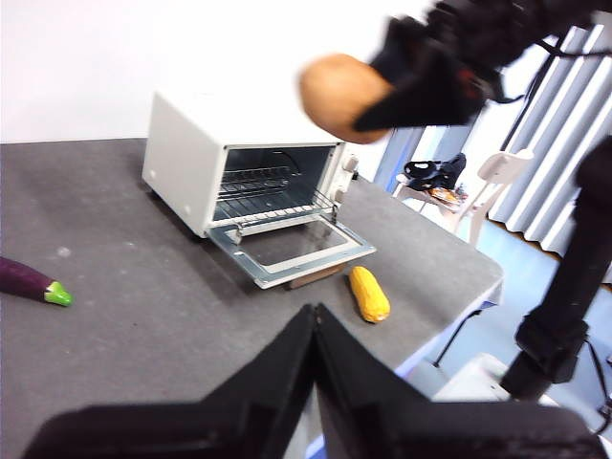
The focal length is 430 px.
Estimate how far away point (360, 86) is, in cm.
34.6
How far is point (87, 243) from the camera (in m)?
0.658
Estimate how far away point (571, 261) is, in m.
0.554
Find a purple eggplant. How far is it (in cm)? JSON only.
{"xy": [22, 281], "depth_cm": 52.5}
